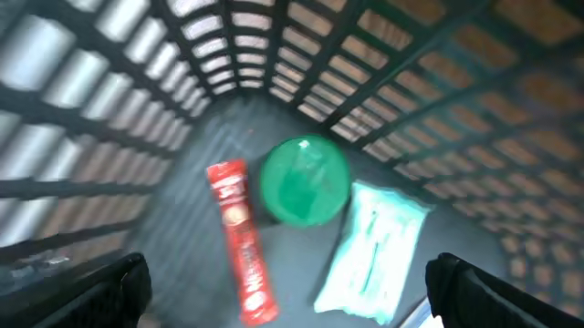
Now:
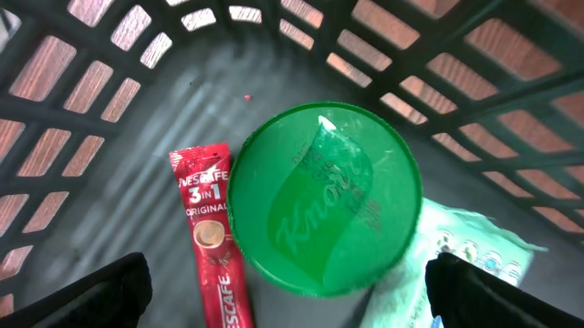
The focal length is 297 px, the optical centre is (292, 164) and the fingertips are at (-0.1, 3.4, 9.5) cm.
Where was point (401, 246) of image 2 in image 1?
[343, 204]
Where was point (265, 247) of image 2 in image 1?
[277, 206]
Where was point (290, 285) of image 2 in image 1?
[291, 222]
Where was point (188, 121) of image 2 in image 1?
[215, 148]
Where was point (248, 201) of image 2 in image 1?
[269, 184]
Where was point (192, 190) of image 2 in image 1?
[221, 190]
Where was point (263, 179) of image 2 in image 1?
[275, 173]
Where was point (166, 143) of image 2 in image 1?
[202, 162]
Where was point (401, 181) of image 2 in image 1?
[339, 171]
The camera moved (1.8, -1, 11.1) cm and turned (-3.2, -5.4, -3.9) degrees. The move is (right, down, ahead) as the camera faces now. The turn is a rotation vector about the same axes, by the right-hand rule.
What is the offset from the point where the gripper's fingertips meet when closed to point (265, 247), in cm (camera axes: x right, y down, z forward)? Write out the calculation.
In image 1: (277, 206)
Lens distortion: small
With the camera's turn undone = (277, 206) rotated by (3.2, 5.4, 3.9) degrees = (303, 189)
Disparity in y = 189 - 247 = -58 px
Pixels from centre = 189 - 164 = 25 px
Depth = (focal length * move down - pixels from centre * move ahead) / disparity = (297 * (-1) - 25 * 11.1) / (-58) = (-297 - 277.5) / (-58) = -574.5 / (-58) = 9.9 cm
Right of the camera = (x - centre x) * depth / focal length = (265 - 292) * 9.9 / 297 = -0.9 cm
Down from the camera = (y - centre y) * depth / focal length = (247 - 164) * 9.9 / 297 = 2.8 cm
From the fingertips = (right, down, depth) - fingertips = (-0.9, 2.8, 9.9) - (-0.1, 3.4, 9.5) = (-0.8, -0.6, 0.4) cm
Would closing now pinch that exact spot? maybe
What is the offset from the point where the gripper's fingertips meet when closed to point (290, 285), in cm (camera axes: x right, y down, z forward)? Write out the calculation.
In image 1: (291, 222)
Lens distortion: small
With the camera's turn undone = (291, 222) rotated by (3.2, 5.4, 3.9) degrees = (316, 206)
Disparity in y = 206 - 285 = -79 px
Pixels from centre = 206 - 164 = 42 px
Depth = (focal length * move down - pixels from centre * move ahead) / disparity = (297 * (-1) - 42 * 11.1) / (-79) = (-297 - 466.2) / (-79) = -763.2 / (-79) = 9.7 cm
Right of the camera = (x - centre x) * depth / focal length = (290 - 292) * 9.7 / 297 = -0.1 cm
Down from the camera = (y - centre y) * depth / focal length = (285 - 164) * 9.7 / 297 = 4.0 cm
From the fingertips = (right, down, depth) - fingertips = (-0.1, 4.0, 9.7) - (-0.1, 3.4, 9.5) = (0.0, 0.6, 0.2) cm
Would closing now pinch that exact spot? yes
